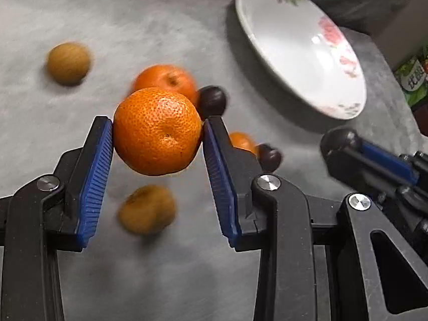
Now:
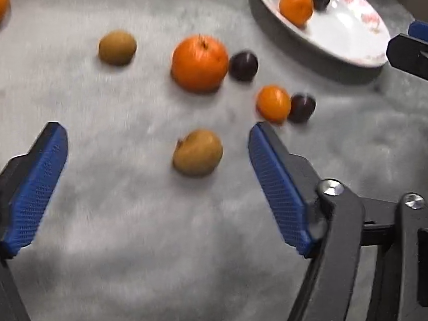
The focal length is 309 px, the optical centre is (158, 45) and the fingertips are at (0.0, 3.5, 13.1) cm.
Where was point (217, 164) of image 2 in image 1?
[168, 225]
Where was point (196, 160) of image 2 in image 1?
[146, 223]
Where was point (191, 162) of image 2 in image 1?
[140, 224]
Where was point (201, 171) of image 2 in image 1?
[150, 232]
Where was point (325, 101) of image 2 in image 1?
[291, 151]
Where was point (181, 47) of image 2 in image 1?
[145, 75]
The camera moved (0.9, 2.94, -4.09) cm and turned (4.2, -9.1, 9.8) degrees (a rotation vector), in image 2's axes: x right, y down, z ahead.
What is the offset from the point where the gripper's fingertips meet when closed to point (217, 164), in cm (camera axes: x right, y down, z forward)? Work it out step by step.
Same point in image 1: (168, 225)
Lens distortion: too large to triangulate
Estimated depth ≈ 17.3 cm
Right of the camera ≈ 3.5 cm
Down from the camera ≈ 7.1 cm
From the fingertips = (right, down, depth) − fingertips = (3.5, 7.1, 17.3) − (0.0, 3.5, 13.1) = (3.5, 3.6, 4.2) cm
Between the fingers? no
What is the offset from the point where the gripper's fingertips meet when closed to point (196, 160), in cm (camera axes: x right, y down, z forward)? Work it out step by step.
Same point in image 1: (146, 223)
Lens distortion: too large to triangulate
Estimated depth ≈ 16.5 cm
Right of the camera ≈ 2.1 cm
Down from the camera ≈ 6.5 cm
From the fingertips = (right, down, depth) − fingertips = (2.1, 6.5, 16.5) − (0.0, 3.5, 13.1) = (2.1, 3.0, 3.4) cm
Between the fingers? no
